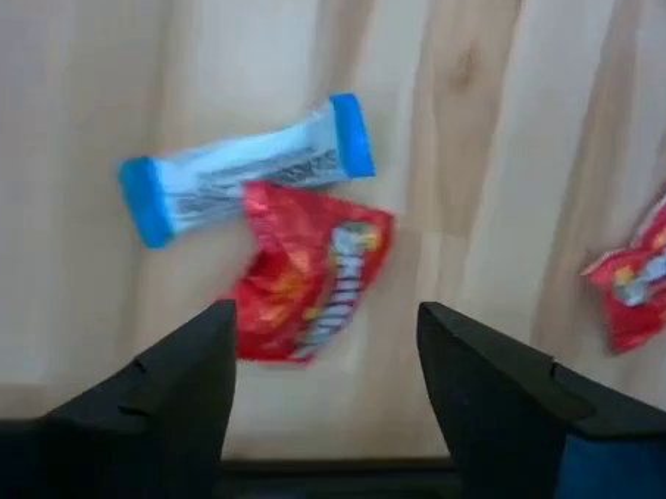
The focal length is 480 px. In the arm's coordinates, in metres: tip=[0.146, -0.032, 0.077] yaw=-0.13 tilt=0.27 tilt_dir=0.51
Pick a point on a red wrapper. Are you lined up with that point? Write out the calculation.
Red wrapper: at (322, 234)
Going straight down, the gripper lands at: (274, 255)
Offset right in the picture ≈ 0.018 m
Offset up in the picture ≈ 0.006 m
Picture right, in the arm's axes = (cos(yaw), sin(yaw)) = (cos(-0.13), sin(-0.13)) = (0.992, -0.130)
Picture up, in the arm's axes = (-sin(yaw), cos(yaw)) = (0.130, 0.992)
Move = offset right * picture right + offset up * picture up = 0.018 * (0.992, -0.130) + 0.006 * (0.130, 0.992) = (0.019, 0.004) m
New position = tip + move = (0.146, -0.032) + (0.019, 0.004) = (0.165, -0.028) m
Length of the move = sqrt(0.019^2 + 0.004^2) = 0.019 m
Lined up (within 0.02 m)? 0.019 < 0.02, so yes
